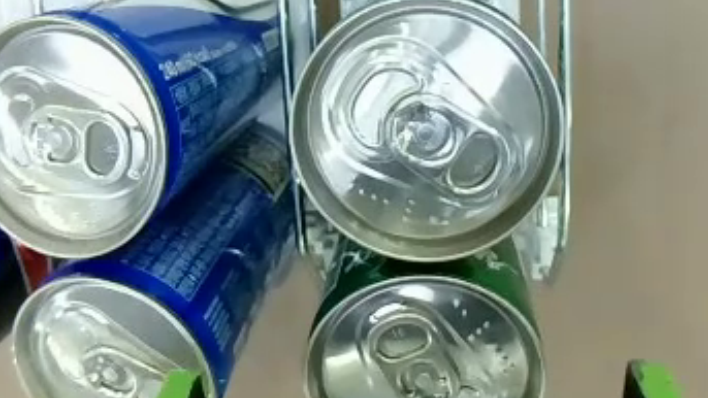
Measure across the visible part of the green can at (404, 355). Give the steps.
Actual span ≈ 4.9 cm
Endpoints: (308, 357), (541, 354)
Span in pixels = √((541 - 308)² + (357 - 354)²) = 233 px
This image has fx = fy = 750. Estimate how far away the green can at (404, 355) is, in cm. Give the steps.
Depth = focal length × actual span / span in pixels = 750 × 4.9 / 233 = 15.8 cm
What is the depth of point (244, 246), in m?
0.196
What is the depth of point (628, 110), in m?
0.282
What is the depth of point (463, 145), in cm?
13.8
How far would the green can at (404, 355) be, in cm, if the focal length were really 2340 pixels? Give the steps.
Depth = focal length × actual span / span in pixels = 2340 × 4.9 / 233 = 49.2 cm
